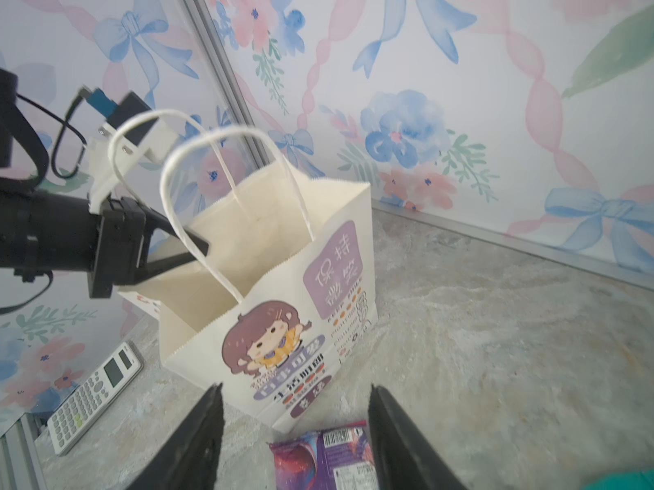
**Question:** What movement along the gripper's own three axes takes its tips to the magenta pouch at (324, 460)? A rough figure will do. Spell it out.
**Answer:** twenty-eight millimetres right; two hundred seventy-nine millimetres down; one hundred twenty-seven millimetres forward

